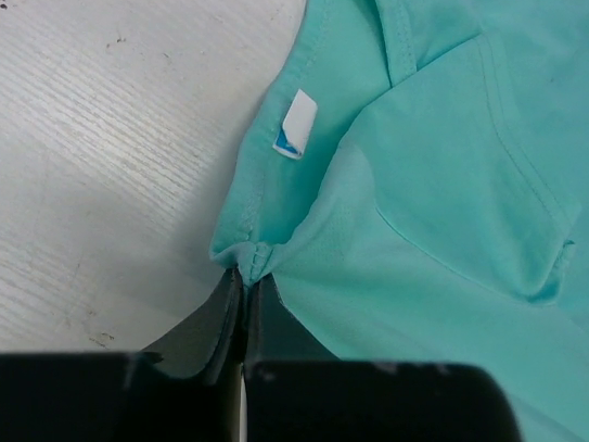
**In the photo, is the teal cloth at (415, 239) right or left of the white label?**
right

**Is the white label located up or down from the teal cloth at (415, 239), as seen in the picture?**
up

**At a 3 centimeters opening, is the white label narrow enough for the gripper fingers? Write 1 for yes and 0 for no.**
1

